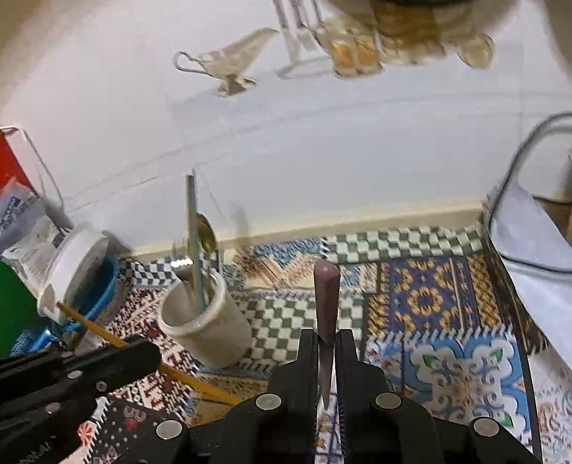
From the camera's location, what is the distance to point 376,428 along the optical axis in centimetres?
6.4

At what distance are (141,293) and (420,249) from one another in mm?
470

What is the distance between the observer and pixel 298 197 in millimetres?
435

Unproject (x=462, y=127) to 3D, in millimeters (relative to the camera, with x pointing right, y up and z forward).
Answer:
(205, 131, 321)

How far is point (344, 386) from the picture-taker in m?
0.078

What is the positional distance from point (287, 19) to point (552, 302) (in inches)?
16.97

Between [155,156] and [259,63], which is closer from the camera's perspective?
[259,63]

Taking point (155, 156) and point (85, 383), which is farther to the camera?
point (155, 156)

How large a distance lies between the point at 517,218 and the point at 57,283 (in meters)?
0.630

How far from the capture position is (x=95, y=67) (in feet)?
1.122

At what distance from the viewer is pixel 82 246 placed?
42.9cm

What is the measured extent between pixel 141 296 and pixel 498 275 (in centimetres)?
56.0

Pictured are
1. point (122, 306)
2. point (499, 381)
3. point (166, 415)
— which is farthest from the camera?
point (122, 306)

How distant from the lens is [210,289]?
13.87 inches

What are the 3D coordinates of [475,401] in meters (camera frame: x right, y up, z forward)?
(0.176, -0.157, 0.225)

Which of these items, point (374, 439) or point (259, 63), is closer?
point (374, 439)

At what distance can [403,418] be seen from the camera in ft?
0.208

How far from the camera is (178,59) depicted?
0.330m

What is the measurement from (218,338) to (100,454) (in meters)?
0.258

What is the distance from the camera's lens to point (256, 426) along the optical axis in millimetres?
64

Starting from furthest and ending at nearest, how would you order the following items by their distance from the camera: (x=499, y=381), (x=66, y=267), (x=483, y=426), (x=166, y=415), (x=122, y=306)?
(x=122, y=306) > (x=66, y=267) > (x=166, y=415) > (x=499, y=381) > (x=483, y=426)

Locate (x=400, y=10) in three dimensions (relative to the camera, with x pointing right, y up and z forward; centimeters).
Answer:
(10.9, 23.5, 25.4)

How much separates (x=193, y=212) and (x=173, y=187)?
0.133 m
